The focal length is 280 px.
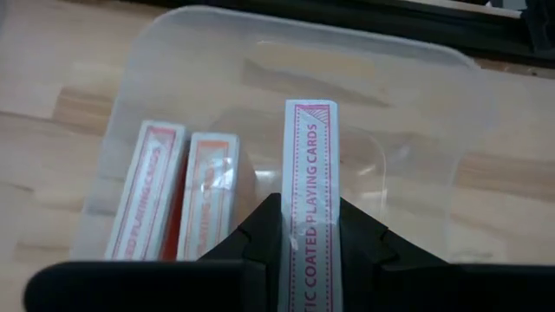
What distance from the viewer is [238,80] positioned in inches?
7.64

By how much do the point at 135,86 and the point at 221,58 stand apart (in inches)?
2.41

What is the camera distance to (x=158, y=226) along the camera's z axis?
102 mm

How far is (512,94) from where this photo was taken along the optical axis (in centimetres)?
19.6

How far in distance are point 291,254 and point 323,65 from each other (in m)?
0.15

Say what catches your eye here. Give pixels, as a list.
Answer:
- clear box (452,165)

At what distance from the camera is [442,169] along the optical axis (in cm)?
18.4

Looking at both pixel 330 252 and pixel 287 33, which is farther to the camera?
pixel 287 33

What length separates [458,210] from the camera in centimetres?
17.8

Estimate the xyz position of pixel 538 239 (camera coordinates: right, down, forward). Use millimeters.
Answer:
(162, 51, 176)

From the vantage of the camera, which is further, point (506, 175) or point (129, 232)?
point (506, 175)

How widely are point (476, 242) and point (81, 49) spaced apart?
291mm

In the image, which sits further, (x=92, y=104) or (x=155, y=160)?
(x=92, y=104)

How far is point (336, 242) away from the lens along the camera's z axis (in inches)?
3.29

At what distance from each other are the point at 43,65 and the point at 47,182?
0.269 ft

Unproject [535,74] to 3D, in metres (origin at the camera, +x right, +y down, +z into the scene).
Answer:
(0.183, -0.060, 0.200)

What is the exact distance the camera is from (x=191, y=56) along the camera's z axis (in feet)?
0.65

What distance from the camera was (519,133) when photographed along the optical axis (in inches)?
7.49
